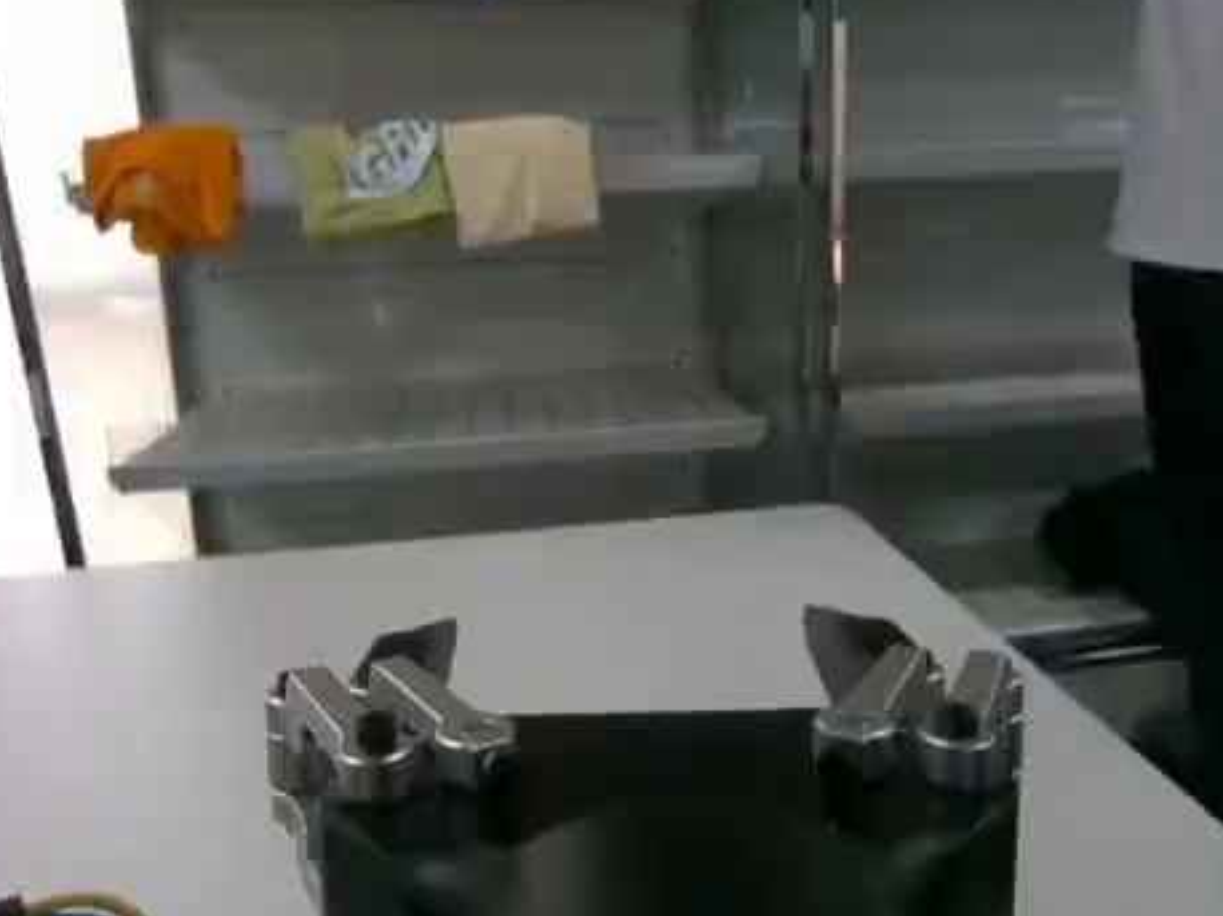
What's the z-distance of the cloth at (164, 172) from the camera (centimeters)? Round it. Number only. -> 109
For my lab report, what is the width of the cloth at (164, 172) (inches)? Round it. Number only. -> 7
